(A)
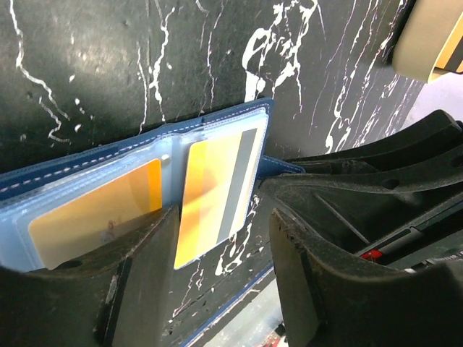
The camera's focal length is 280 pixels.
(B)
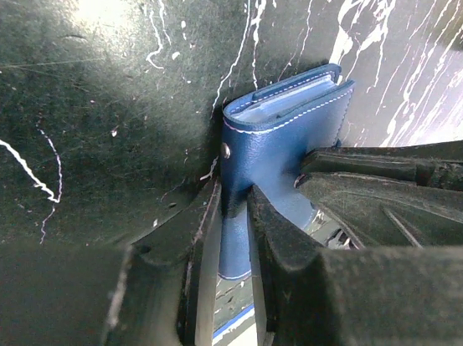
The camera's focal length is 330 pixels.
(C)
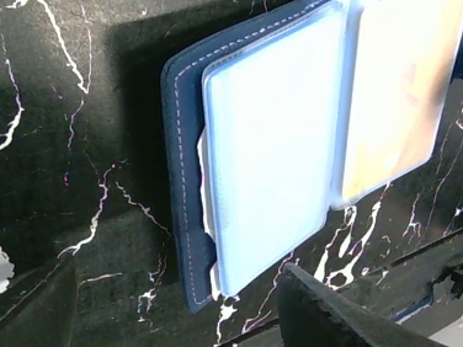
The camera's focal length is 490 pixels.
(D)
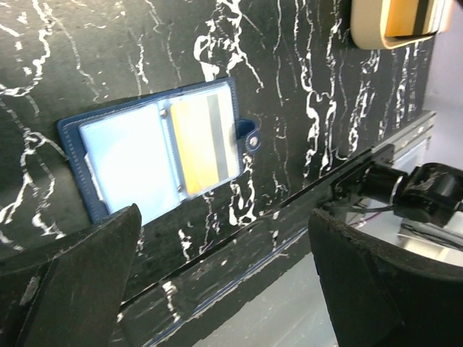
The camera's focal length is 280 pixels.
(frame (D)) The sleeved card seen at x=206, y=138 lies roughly 4.8 in from the fingertips.
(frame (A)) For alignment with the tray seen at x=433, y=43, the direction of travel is right.
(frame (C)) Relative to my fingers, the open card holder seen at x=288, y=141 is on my right.
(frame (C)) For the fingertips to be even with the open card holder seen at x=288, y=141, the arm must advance 1.8 in.
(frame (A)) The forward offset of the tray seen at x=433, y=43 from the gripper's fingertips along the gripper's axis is 7.2 in.
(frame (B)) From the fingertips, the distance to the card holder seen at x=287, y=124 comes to 1.6 in.
